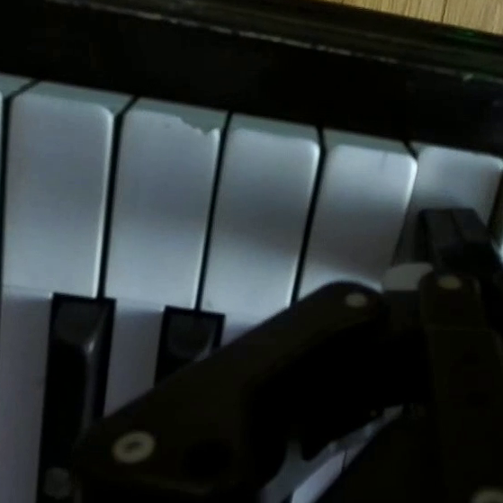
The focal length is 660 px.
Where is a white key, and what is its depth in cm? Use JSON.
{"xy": [169, 132], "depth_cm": 15.0}
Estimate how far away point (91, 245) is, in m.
0.156
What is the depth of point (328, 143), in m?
0.158
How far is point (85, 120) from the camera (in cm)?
14.7
